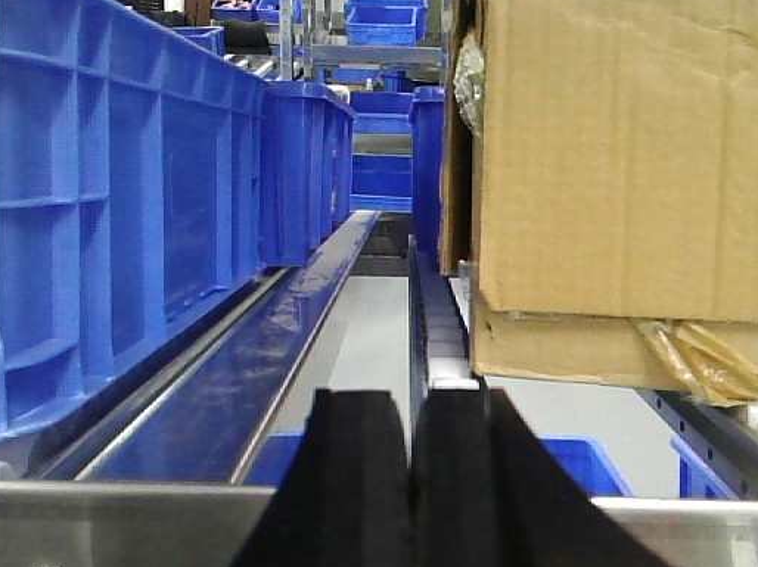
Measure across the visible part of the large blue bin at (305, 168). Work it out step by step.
Actual size ≈ 16.6 cm
Opposite edges: (300, 264), (310, 83)
Size in the image = √((310 - 300)² + (264 - 83)²) = 181 px
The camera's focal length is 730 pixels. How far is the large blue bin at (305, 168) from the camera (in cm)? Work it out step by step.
Depth = focal length · actual size / size in the image = 730 · 16.6 / 181 = 67.0 cm
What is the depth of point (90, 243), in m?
0.292
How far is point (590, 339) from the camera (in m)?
0.353
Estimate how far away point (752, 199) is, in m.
0.331
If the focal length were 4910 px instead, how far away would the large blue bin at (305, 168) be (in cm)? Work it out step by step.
Depth = focal length · actual size / size in the image = 4910 · 16.6 / 181 = 450.3 cm
